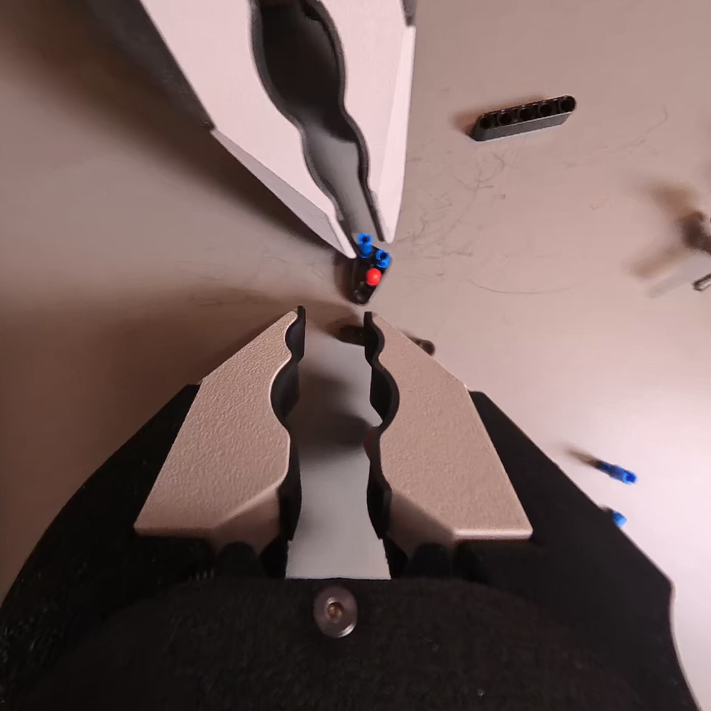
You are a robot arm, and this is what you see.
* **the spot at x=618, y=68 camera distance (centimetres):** 15.9
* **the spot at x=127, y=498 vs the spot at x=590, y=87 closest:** spot at x=127, y=498
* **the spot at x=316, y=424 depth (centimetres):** 16.1
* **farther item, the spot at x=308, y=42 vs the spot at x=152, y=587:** spot at x=308, y=42
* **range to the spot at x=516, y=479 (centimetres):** 7.4
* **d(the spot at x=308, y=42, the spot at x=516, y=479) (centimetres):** 19.3
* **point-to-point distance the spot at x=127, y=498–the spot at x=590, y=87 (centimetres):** 21.6
